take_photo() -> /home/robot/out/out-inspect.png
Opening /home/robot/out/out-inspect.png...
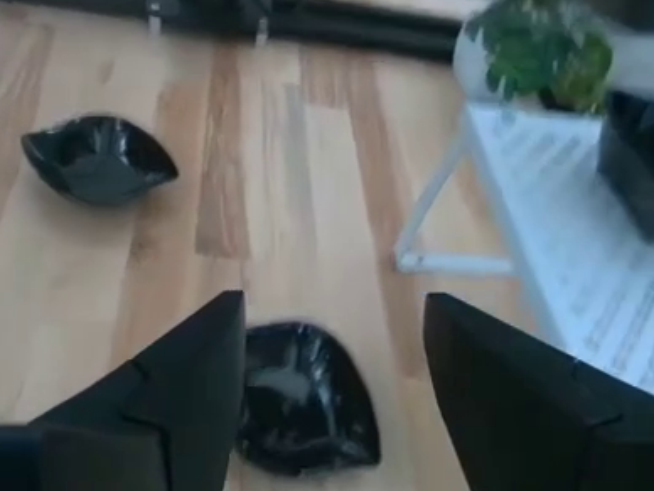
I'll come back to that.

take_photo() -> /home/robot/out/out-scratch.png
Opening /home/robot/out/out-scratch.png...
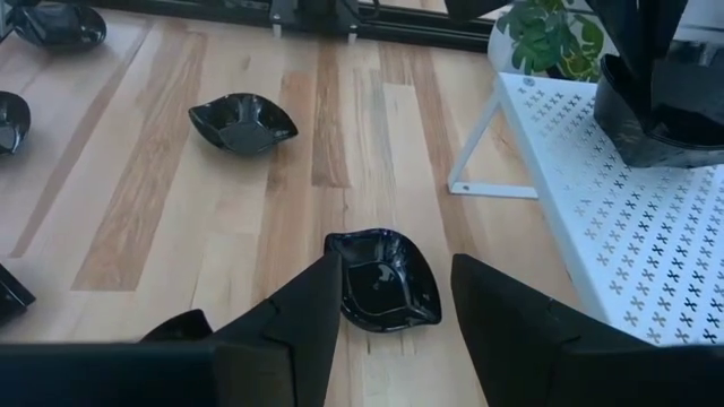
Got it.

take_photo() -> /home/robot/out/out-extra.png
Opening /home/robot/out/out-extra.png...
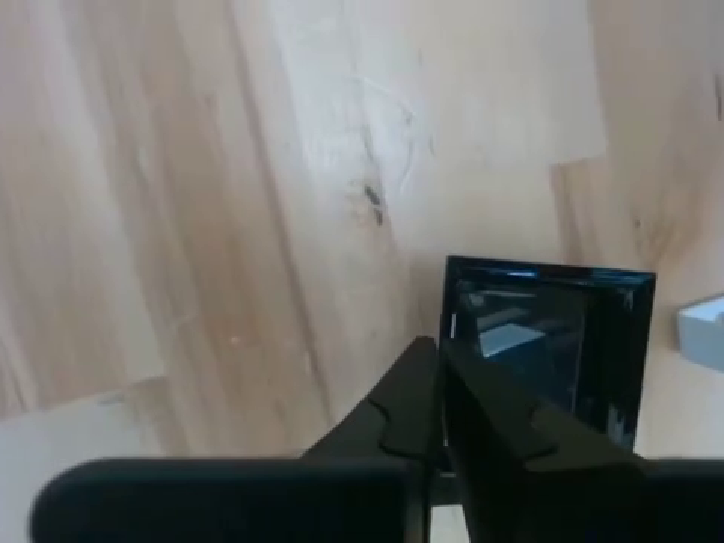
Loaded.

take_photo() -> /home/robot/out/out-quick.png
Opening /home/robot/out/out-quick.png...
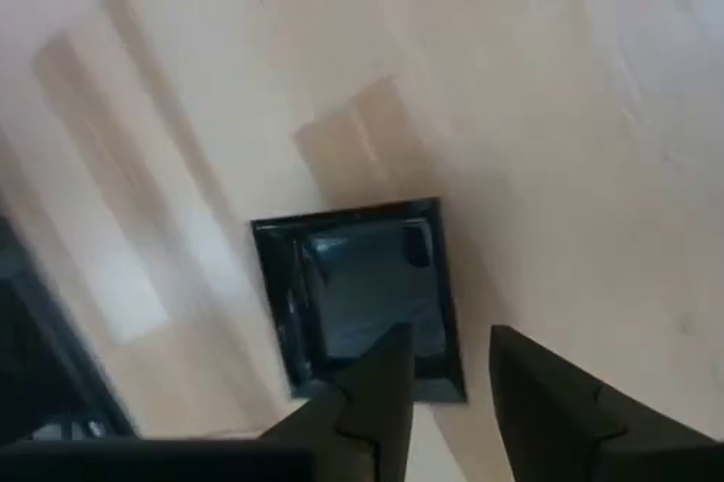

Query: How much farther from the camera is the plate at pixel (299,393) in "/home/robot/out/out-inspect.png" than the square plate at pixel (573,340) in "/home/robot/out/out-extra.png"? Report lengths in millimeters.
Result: 176 mm
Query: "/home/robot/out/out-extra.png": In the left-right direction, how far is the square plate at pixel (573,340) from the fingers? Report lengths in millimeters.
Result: right by 36 mm
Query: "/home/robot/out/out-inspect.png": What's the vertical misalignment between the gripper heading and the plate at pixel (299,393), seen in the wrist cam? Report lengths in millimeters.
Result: down by 140 mm
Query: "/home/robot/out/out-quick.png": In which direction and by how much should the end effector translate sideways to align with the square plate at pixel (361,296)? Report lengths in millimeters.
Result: left by 25 mm
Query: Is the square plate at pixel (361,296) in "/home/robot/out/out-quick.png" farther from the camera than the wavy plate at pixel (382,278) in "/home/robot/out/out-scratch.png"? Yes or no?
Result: no
